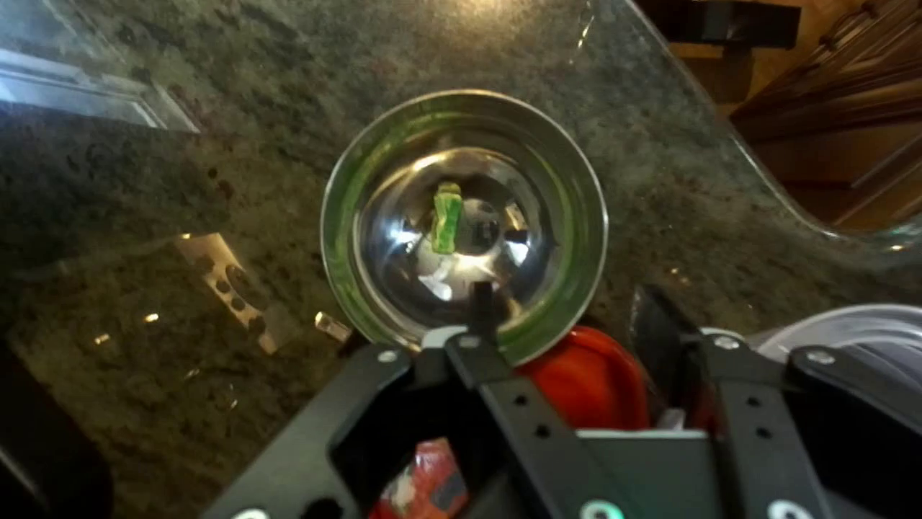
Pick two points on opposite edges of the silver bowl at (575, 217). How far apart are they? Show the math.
True span ≈ 12.1 cm
Edge pixels: (322, 197), (606, 246)
Span in pixels = √((606 - 322)² + (246 - 197)²) = 288 px
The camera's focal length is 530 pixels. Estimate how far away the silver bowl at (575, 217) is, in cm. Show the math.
Distance = focal length × true span / span in pixels = 530 × 12.1 / 288 = 22.3 cm
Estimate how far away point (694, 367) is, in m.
0.124
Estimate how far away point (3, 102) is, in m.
0.297
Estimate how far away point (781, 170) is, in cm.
55.0
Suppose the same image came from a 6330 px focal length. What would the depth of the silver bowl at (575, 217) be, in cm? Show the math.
Distance = focal length × true span / span in pixels = 6330 × 12.1 / 288 = 265.9 cm
